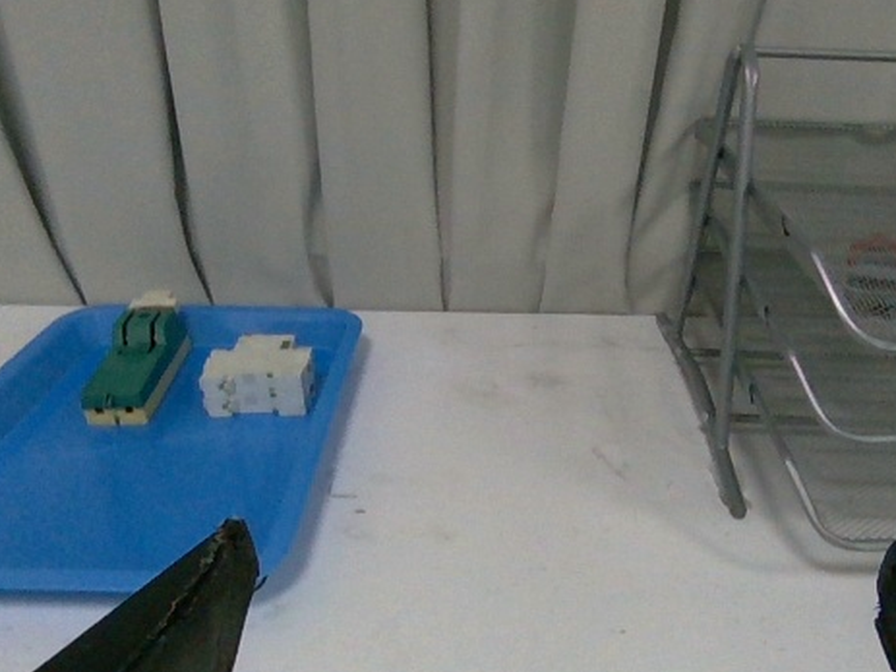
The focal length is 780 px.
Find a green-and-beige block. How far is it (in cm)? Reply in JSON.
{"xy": [136, 366], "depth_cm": 58.9}
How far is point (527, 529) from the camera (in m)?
0.486
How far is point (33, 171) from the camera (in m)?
0.676
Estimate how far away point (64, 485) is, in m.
0.513
